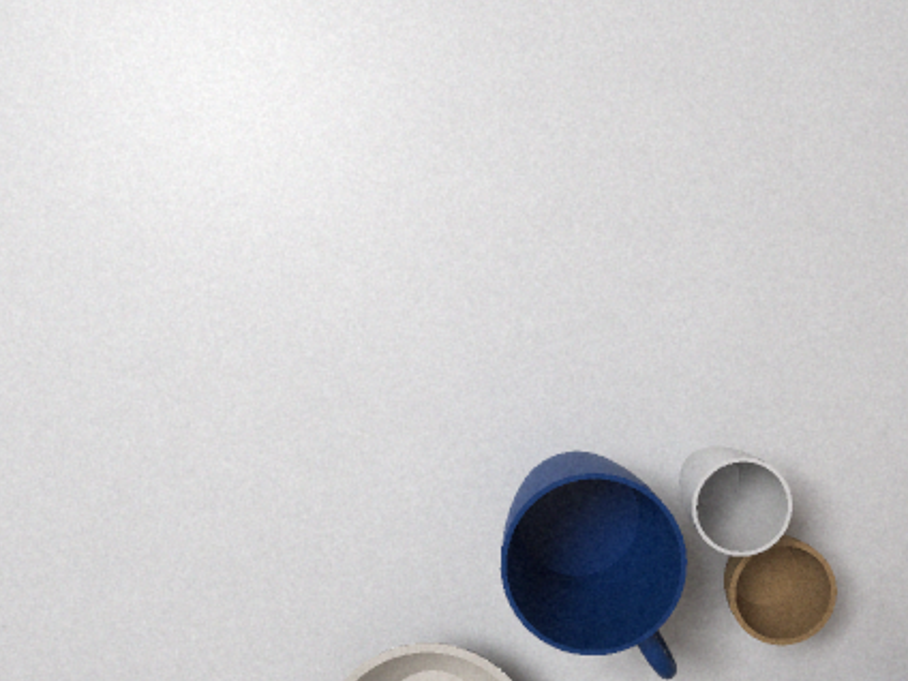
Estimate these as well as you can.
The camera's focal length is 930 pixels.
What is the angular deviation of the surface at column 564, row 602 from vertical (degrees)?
5°
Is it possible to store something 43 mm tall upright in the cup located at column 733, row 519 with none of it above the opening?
yes
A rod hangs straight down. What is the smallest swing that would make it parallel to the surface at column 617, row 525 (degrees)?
90°
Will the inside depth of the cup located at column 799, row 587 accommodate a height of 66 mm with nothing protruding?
no
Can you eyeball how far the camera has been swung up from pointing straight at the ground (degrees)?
5°
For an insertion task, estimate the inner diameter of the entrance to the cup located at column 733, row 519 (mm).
44 mm
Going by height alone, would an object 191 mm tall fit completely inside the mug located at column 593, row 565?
no
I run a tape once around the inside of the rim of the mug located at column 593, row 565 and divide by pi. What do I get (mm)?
81 mm
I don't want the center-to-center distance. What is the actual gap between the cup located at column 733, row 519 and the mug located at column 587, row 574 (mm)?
10 mm
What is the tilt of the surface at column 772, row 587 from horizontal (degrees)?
0°
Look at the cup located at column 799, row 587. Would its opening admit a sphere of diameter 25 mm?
yes
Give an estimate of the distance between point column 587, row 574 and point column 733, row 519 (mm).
87 mm
